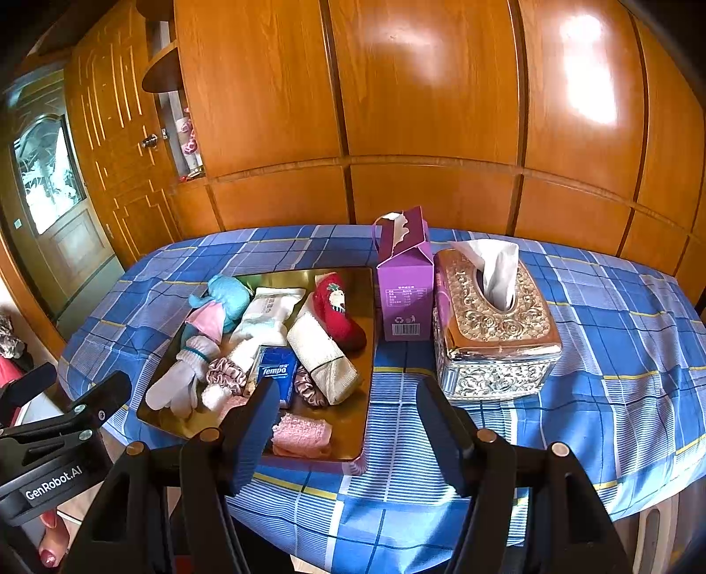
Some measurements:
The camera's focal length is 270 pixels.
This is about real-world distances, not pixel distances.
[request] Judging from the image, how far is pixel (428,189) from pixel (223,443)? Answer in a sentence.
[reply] Pixel (223,443) lies at a distance from pixel (428,189) of about 58.7 centimetres.
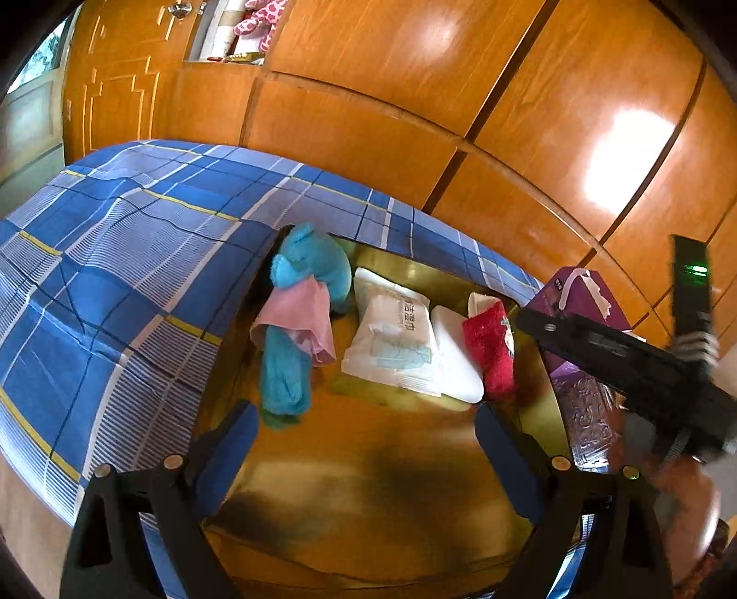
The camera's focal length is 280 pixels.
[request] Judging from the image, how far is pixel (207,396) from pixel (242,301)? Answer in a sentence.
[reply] Pixel (242,301) lies at a distance from pixel (207,396) of about 6.5 centimetres.
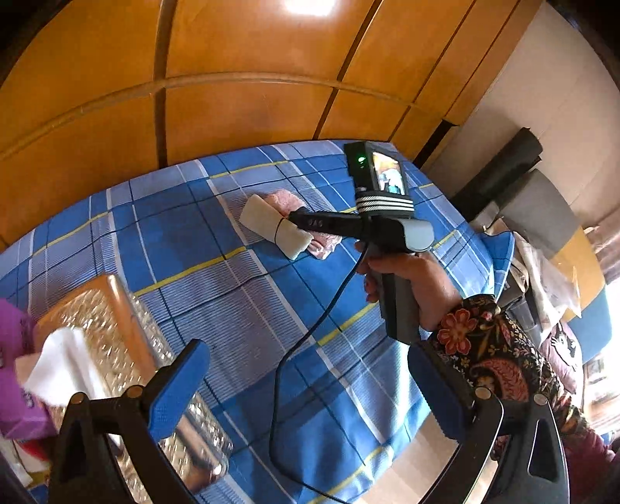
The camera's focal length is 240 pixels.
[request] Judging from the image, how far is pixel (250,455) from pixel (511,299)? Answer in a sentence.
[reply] Pixel (511,299) lies at a distance from pixel (250,455) of about 89.2 centimetres.
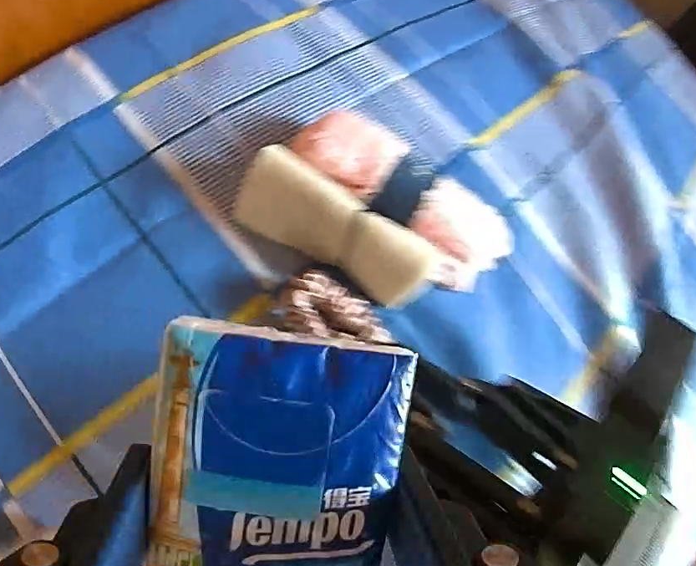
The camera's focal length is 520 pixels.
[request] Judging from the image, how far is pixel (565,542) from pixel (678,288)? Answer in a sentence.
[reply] Pixel (678,288) lies at a distance from pixel (565,542) of about 29.4 centimetres.
